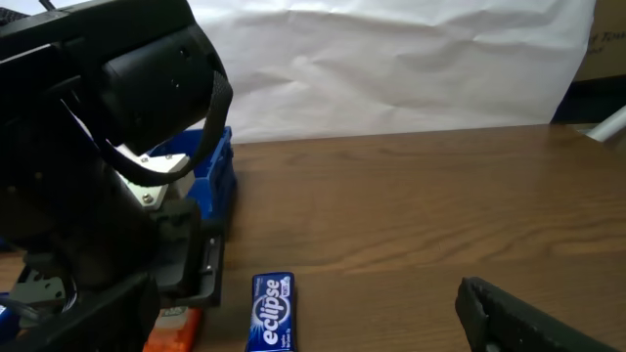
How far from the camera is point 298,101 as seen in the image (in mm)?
568

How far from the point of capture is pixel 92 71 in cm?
12.3

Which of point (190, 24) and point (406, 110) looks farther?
point (406, 110)

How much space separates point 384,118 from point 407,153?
0.317ft

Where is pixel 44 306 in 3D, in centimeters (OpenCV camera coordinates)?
(-15.3, 7.2, 18.0)

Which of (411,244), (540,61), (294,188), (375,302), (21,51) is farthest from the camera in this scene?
(540,61)

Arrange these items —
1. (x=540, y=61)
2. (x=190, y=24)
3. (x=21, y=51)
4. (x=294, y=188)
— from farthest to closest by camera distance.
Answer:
(x=540, y=61) → (x=294, y=188) → (x=190, y=24) → (x=21, y=51)

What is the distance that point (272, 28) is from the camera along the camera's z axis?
509mm

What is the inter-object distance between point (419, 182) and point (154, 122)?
382mm

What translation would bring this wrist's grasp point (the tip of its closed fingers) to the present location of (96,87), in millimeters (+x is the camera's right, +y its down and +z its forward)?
(-86, -65, 27)

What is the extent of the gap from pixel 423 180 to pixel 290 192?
190 mm

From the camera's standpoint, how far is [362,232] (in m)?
0.367

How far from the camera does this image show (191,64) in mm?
145

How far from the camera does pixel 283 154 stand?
539 millimetres

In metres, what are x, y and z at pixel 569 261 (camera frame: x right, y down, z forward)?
(0.256, 0.082, 0.316)

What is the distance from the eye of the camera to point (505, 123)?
23.85 inches

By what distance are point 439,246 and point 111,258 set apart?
0.983ft

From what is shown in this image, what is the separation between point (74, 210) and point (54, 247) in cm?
2.3

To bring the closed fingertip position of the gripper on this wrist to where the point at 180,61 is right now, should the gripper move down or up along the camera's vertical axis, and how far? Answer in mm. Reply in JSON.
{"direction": "up", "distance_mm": 82}

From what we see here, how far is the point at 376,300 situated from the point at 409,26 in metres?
0.433

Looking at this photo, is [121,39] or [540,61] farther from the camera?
[540,61]

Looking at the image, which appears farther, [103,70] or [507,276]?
[507,276]

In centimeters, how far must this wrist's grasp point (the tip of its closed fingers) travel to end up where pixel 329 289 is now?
21.6

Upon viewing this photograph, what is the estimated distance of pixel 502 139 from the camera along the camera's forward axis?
0.555m

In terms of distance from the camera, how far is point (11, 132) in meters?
0.117

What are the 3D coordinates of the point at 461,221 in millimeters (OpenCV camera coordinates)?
(174, 50, 375)

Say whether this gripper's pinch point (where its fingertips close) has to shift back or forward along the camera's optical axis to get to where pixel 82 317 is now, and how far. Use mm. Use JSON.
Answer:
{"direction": "back", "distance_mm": 30}
